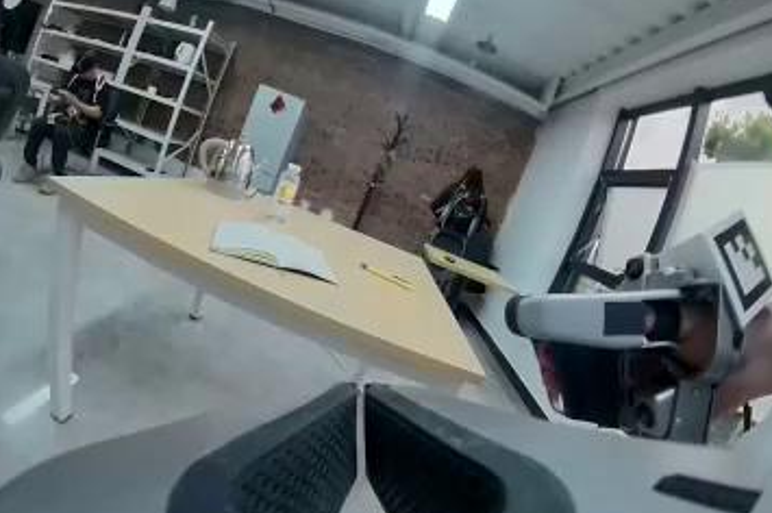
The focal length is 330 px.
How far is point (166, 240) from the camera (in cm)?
56.0
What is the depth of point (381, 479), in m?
0.094
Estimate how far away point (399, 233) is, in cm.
386.1
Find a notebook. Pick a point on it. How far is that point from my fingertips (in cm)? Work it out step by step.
Where the fingertips would meet: pixel (373, 379), depth ≈ 11.0 cm
Notebook: pixel (238, 238), depth ≈ 72.8 cm
Ahead = object depth - fingertip depth = 72.8 - 11.0 = 61.8 cm
Right of the fingertips ≈ -26.6 cm
Down from the fingertips ≈ -3.2 cm
Straight-line distance = √(ahead² + right² + down²) = √(61.8² + (-26.6)² + (-3.2)²) = 67.4 cm
